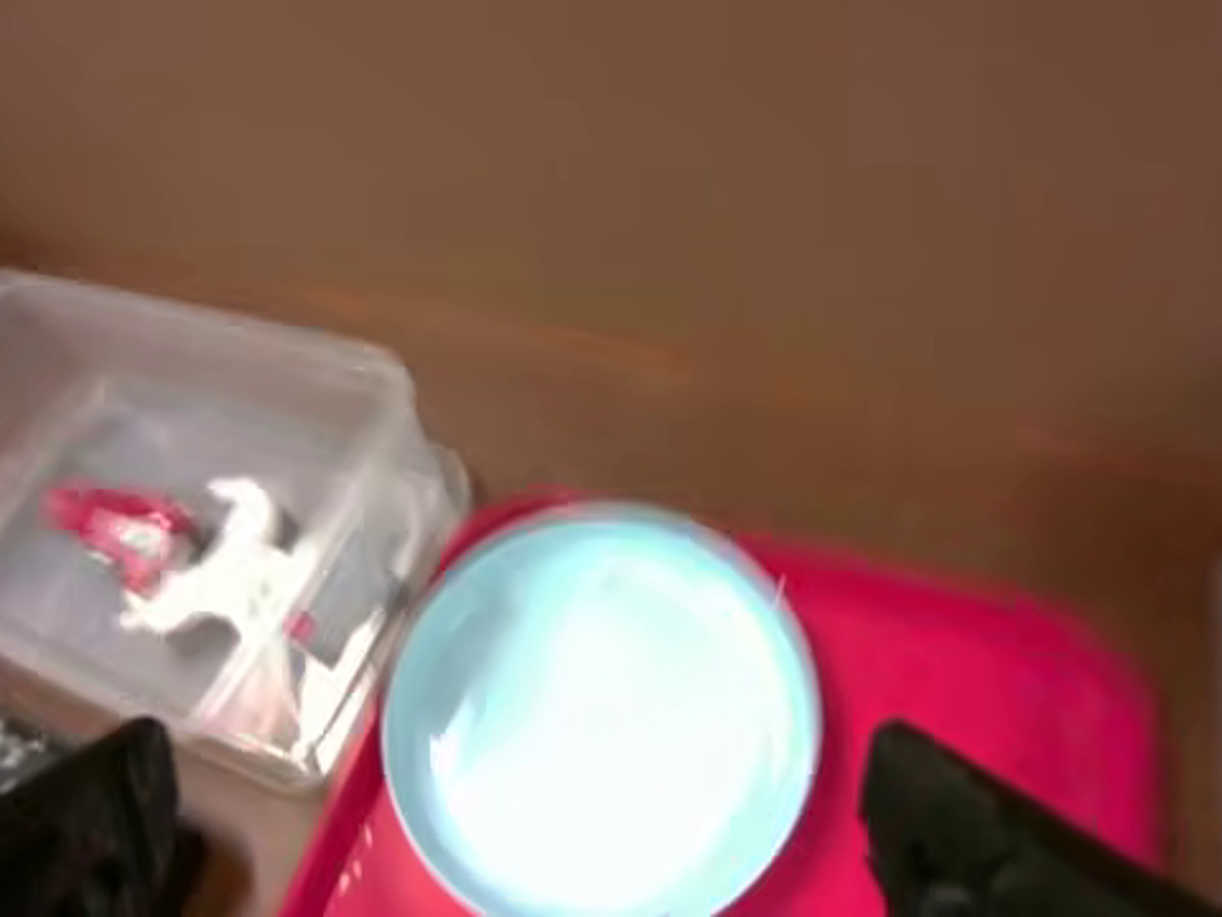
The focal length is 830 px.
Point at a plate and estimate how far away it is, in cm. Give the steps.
Position in the image: (604, 722)
Edge pixels: (385, 709), (818, 709)
Apparent size = 818 - 385 = 433 px
Real size ≈ 18.6 cm
Distance from the camera = focal length * real size / apparent size = 830 * 18.6 / 433 = 35.7 cm
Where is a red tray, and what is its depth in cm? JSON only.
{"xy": [981, 666], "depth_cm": 34.5}
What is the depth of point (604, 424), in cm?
45.9
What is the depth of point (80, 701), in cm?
43.6
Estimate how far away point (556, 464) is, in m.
0.451
